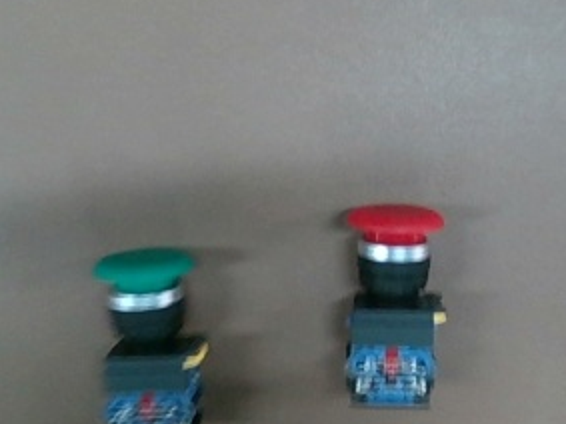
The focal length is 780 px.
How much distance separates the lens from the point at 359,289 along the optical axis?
1.098 feet

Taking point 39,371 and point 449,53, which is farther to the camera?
point 39,371

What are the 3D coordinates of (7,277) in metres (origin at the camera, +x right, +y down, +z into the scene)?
(-0.117, 0.028, 0.349)

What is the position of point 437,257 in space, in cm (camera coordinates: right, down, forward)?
(6.7, 2.0, 32.9)

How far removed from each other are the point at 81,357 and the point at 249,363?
2.88 inches

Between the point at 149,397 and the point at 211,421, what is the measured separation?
39 mm

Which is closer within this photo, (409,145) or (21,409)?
(409,145)

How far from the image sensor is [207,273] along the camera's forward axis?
0.34 metres

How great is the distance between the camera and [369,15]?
0.32m

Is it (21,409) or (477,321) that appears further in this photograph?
(21,409)

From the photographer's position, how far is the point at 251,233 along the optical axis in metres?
0.34

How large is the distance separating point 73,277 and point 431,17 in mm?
188

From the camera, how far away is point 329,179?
0.33 meters

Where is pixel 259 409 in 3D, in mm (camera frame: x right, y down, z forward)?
(-10, 88, 345)

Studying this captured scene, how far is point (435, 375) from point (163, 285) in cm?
11.6

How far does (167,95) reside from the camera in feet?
1.09

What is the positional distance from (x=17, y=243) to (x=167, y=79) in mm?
96

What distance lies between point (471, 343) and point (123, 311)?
147 mm

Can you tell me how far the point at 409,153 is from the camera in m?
0.33

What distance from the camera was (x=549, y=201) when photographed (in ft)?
1.05

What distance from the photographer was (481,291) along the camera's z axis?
0.33 meters
